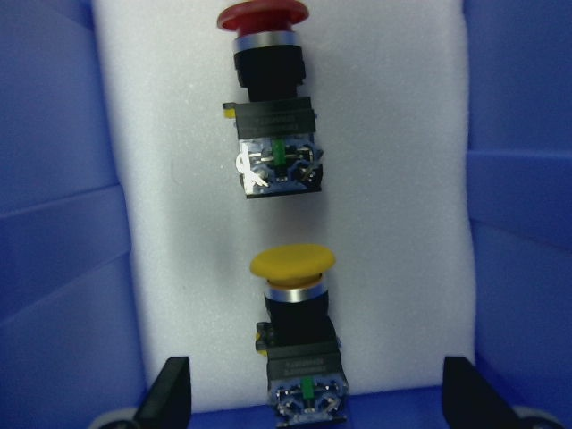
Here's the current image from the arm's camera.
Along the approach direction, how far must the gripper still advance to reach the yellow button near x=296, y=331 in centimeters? 2.3 cm
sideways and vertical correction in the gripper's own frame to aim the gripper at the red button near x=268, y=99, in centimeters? Left 2.1 cm, up 10.3 cm
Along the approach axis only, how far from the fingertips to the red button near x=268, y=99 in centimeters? 2.0 cm
